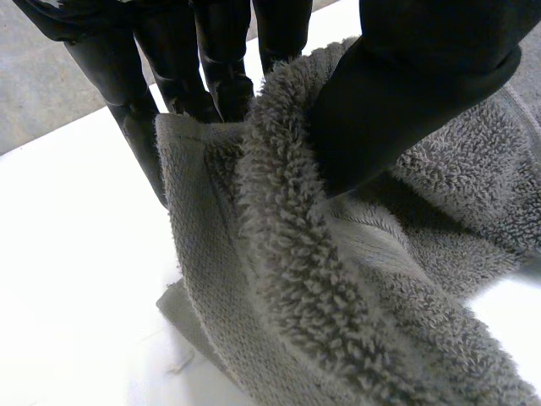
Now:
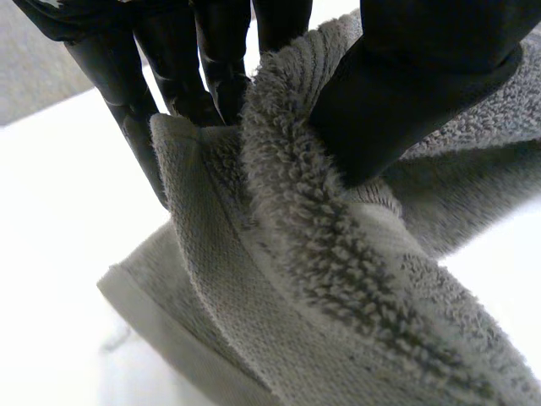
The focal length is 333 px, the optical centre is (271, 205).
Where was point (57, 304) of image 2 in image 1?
[116, 322]
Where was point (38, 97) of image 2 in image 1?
[74, 107]
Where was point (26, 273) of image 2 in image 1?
[81, 288]
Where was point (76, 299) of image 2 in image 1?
[135, 318]
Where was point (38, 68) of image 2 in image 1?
[74, 80]
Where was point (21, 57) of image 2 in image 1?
[59, 70]
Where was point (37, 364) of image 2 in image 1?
[104, 384]
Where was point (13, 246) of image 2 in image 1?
[66, 260]
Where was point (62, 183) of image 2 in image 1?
[106, 196]
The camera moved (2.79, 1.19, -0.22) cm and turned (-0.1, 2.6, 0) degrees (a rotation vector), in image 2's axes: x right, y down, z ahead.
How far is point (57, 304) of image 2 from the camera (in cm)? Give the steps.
In image 1: (116, 322)
Lens distortion: small
Without the rotation = (116, 322) rotated by (0.1, -2.6, 0) degrees = (97, 324)
Shift in x = 97 − 57 = 40 px
Pixels from centre = 97 − 271 = -174 px
Depth = (focal length × move right − pixels from centre × move ahead) ÷ shift = (333 × 2.79 − (-174) × (-0.22)) ÷ 40 = (929.07 − 38.28) ÷ 40 = 890.79 ÷ 40 = 22.3 cm
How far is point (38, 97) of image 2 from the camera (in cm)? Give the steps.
In image 1: (74, 107)
Lens distortion: small
Without the rotation = (74, 107) rotated by (0.1, -2.6, 0) degrees = (53, 104)
Shift in x = 53 − 38 = 15 px
Pixels from centre = 53 − 271 = -218 px
Depth = (focal length × move right − pixels from centre × move ahead) ÷ shift = (333 × 2.79 − (-218) × (-0.22)) ÷ 15 = (929.07 − 47.96) ÷ 15 = 881.11 ÷ 15 = 58.7 cm
